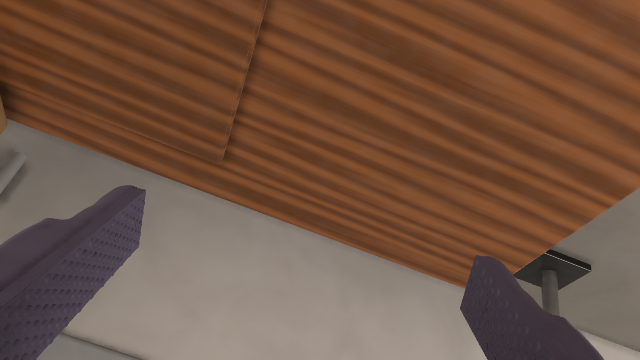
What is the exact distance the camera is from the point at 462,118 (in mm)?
872

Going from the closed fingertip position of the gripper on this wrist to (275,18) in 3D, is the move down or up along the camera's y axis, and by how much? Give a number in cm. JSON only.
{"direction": "up", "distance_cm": 27.2}

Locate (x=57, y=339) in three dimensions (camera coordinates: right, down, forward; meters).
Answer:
(-1.000, 0.608, 2.011)

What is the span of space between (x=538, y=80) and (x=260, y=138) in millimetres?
504

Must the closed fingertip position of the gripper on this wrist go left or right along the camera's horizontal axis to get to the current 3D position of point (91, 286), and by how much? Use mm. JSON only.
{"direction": "left", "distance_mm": 64}

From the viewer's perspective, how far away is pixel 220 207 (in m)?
2.592

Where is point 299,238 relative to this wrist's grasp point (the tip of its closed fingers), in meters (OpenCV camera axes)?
(-0.097, 0.264, 2.428)

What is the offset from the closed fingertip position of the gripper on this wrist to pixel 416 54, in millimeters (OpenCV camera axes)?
(150, -217, 589)

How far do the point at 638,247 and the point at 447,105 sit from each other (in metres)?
1.831

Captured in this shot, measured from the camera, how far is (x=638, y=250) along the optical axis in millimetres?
2247

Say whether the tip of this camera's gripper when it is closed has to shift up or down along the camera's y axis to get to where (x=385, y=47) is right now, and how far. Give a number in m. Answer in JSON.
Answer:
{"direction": "up", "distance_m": 0.228}

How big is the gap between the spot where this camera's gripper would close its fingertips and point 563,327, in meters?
0.093

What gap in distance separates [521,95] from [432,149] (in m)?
0.186

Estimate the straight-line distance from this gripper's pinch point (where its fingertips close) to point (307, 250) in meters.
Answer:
2.426

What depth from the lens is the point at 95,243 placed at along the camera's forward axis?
0.511 ft

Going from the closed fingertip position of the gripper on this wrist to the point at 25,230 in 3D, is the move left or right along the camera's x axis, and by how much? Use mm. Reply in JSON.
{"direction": "left", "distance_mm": 75}

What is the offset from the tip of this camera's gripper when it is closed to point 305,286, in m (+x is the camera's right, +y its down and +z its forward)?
(-0.064, 0.477, 2.293)

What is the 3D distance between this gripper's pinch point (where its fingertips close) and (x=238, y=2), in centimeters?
64.1

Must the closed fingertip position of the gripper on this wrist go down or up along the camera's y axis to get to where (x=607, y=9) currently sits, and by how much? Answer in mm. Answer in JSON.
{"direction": "up", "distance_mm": 247}

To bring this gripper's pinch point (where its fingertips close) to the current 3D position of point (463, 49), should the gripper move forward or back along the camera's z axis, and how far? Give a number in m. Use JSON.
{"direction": "forward", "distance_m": 0.564}
